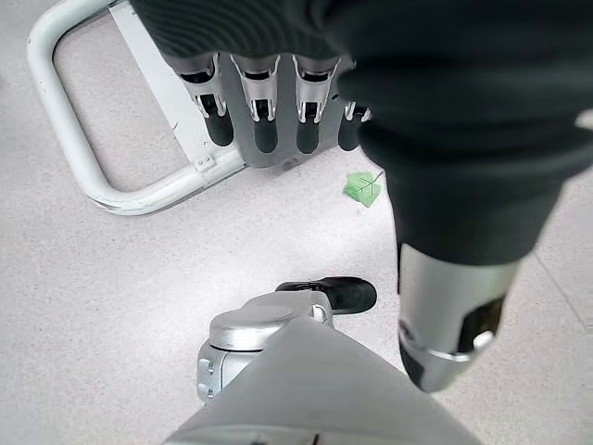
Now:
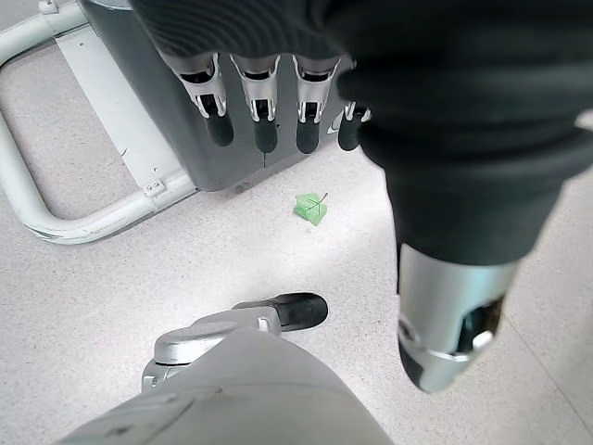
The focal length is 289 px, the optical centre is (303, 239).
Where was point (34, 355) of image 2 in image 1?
[97, 317]
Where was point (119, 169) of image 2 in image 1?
[170, 142]
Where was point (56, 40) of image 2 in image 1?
[109, 9]
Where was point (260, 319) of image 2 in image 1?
[315, 307]
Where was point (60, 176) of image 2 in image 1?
[117, 149]
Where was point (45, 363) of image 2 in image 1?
[106, 325]
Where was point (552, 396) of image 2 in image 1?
out of view
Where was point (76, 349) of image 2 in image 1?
[133, 314]
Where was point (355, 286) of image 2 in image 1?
hidden
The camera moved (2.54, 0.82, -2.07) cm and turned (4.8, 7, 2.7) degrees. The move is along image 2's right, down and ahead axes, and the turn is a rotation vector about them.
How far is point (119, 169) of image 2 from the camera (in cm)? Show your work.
In image 1: (170, 142)
Lens distortion: small
With the camera's turn undone = (170, 142) rotated by (-4.8, -7, -2.7) degrees = (124, 170)
Shift in x = 124 - 119 = 5 px, too small to triangulate
Depth ≈ 62.8 cm
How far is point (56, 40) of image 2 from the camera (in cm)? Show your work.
In image 1: (109, 9)
Lens distortion: small
With the camera's turn undone = (109, 9) rotated by (-4.8, -7, -2.7) degrees = (57, 37)
Shift in y = 37 - 40 = -3 px, too small to triangulate
Depth ≈ 68.6 cm
